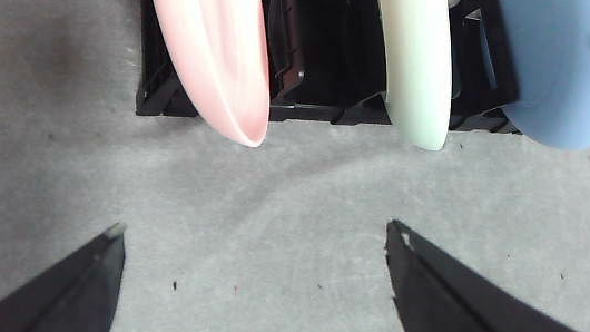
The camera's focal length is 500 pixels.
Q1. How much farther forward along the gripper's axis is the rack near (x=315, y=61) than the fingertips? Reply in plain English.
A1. Depth-wise, along the approach, the rack near (x=315, y=61) lies in front of the fingers by 29.5cm.

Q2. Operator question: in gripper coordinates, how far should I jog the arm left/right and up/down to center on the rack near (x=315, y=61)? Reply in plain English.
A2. To line the gripper up with the rack near (x=315, y=61) in its own frame, it should move 4.7cm right and 3.0cm down.

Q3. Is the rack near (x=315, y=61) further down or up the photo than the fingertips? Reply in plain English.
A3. The rack near (x=315, y=61) is further up in the photo.

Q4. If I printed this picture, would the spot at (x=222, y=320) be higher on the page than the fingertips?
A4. No.

